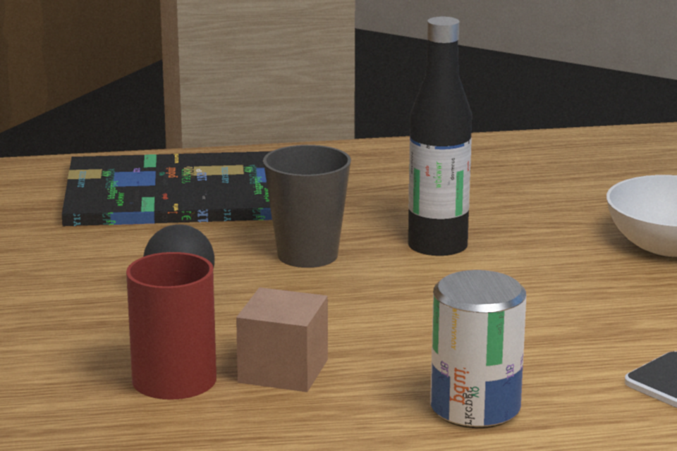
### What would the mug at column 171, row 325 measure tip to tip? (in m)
0.12 m

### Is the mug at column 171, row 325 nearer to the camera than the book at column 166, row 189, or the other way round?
the mug

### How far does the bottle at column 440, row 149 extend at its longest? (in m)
0.24 m

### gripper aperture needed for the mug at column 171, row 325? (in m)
0.07 m

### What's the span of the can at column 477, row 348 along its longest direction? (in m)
0.13 m

